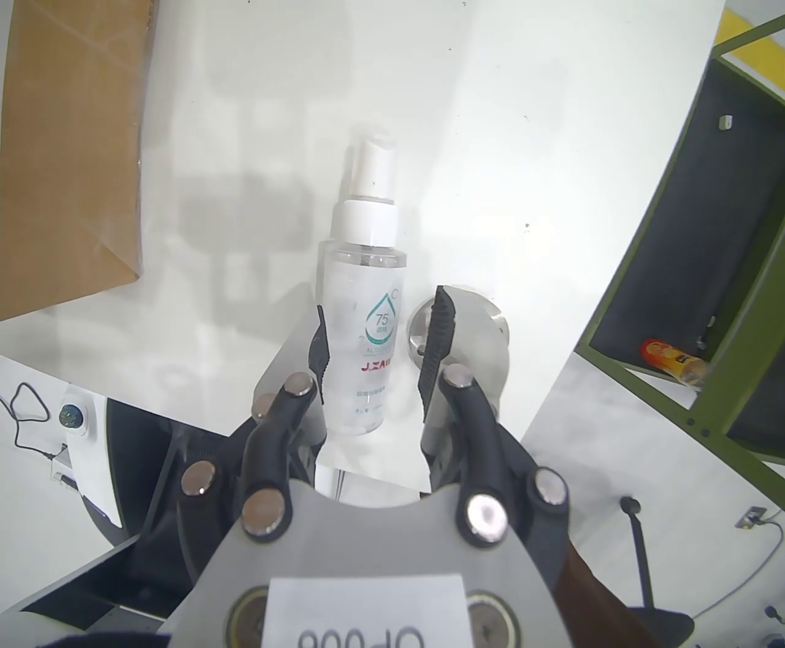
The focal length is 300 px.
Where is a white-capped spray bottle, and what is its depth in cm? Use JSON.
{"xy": [363, 266], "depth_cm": 13.2}
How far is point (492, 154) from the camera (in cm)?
14.3
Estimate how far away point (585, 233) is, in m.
0.150
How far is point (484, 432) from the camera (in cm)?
7.1
